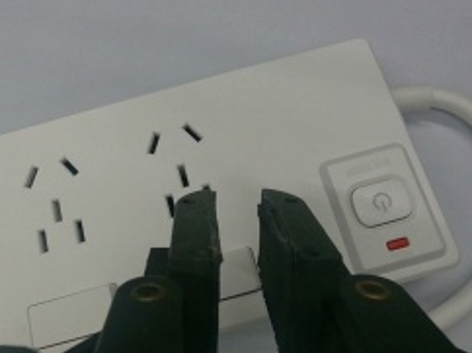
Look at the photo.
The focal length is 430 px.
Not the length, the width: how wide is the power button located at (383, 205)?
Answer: 1.7 cm
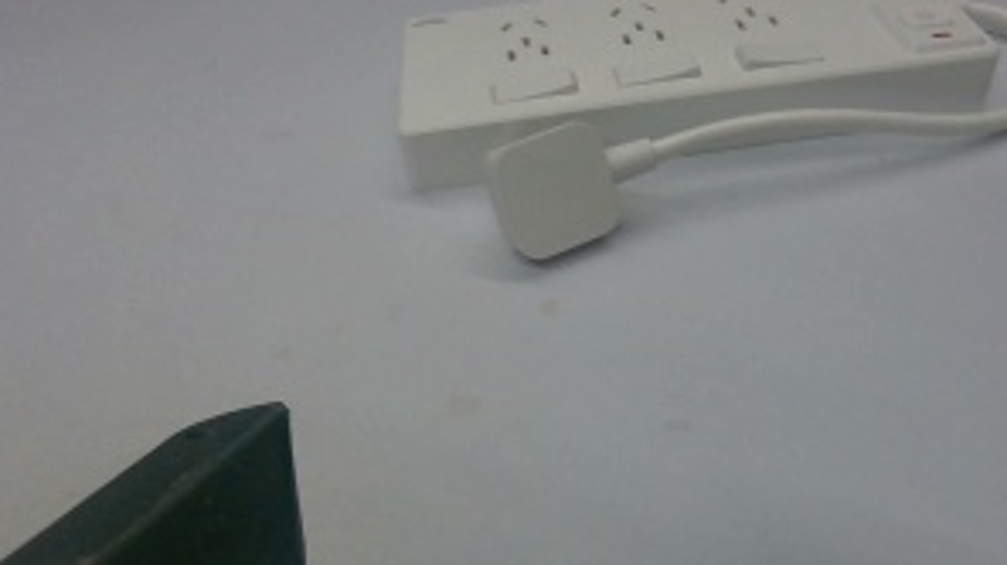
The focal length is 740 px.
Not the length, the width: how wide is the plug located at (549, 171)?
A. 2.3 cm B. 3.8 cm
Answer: B.
